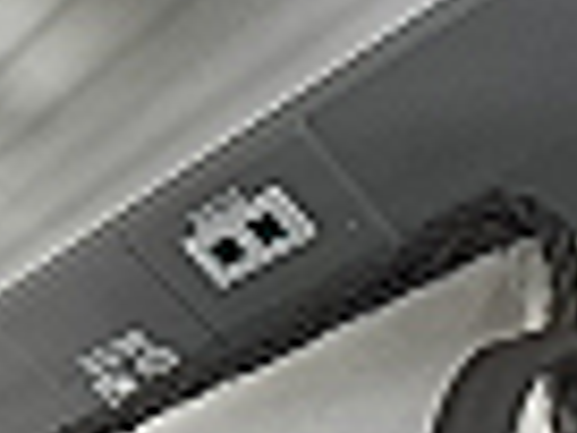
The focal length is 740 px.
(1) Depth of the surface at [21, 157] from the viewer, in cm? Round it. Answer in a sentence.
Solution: Measured from the camera, the surface at [21, 157] is 44 centimetres away.
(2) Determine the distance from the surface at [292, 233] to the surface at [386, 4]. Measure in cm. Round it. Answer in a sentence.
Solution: As the crow flies, the surface at [292, 233] to the surface at [386, 4] is 12 centimetres.
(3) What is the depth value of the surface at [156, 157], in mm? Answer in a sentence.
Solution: In this image, the depth of the surface at [156, 157] is roughly 420 millimetres.
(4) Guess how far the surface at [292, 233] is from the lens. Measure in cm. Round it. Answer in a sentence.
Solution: From the lens, the surface at [292, 233] is about 37 centimetres away.
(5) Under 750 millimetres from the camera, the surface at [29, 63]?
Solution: Yes
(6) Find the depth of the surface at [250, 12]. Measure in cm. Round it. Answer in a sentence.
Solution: The distance from the camera to the surface at [250, 12] is 36 centimetres.
